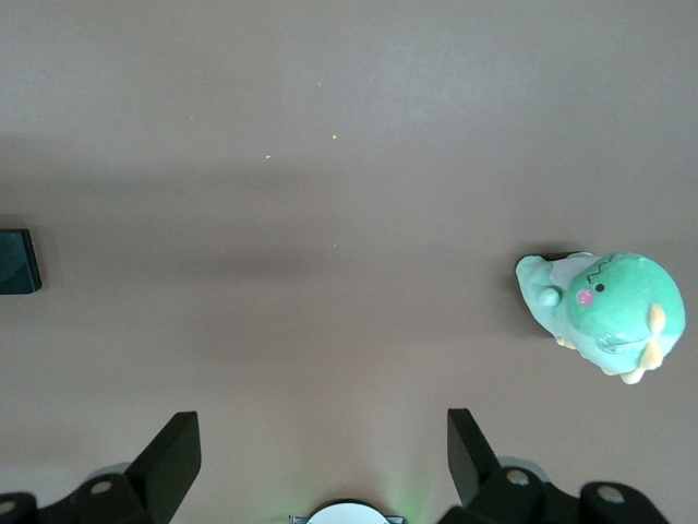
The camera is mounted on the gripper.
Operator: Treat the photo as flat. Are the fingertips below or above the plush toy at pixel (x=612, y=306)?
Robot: Below.
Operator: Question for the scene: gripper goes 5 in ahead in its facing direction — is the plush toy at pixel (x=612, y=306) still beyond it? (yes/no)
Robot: Yes.
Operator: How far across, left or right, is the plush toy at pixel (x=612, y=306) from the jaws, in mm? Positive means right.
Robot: 263
